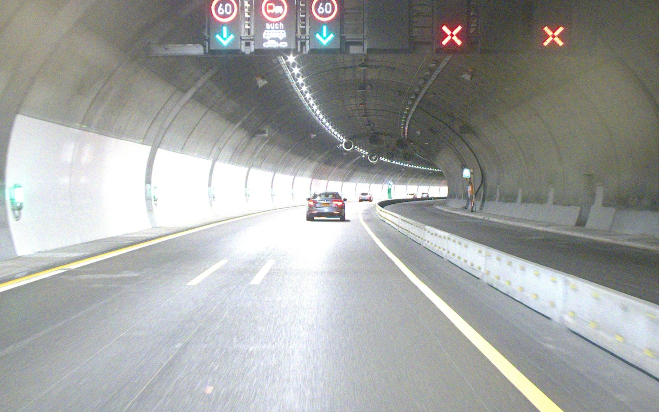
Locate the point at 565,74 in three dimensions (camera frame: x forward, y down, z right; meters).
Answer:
(42.49, -4.57, 8.59)

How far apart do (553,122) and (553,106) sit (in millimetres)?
2398

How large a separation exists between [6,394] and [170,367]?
5.44ft

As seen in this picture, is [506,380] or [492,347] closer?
[506,380]

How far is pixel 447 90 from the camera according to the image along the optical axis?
223ft

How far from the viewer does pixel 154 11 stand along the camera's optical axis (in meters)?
28.7

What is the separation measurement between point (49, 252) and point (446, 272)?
31.0 feet

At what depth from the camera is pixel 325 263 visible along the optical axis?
23.5 m

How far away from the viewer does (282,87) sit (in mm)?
61139

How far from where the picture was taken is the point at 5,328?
12.6 metres

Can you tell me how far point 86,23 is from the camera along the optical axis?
24813mm

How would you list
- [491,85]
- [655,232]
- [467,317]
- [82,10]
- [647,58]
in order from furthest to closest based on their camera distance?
[491,85] → [655,232] → [647,58] → [82,10] → [467,317]

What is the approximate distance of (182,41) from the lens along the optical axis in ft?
111

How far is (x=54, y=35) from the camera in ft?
77.2

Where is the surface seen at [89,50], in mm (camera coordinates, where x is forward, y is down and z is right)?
(26518, -3380, -5362)

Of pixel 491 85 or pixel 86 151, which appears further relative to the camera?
pixel 491 85

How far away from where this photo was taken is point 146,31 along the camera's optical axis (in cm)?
3001

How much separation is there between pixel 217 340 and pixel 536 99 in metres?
40.5

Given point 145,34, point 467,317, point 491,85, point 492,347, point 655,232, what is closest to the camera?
point 492,347

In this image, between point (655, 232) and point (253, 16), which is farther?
point (655, 232)

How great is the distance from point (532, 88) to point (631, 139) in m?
10.4

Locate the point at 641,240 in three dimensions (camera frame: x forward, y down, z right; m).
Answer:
(33.44, 1.08, 8.94)

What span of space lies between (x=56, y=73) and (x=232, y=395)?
59.0 feet
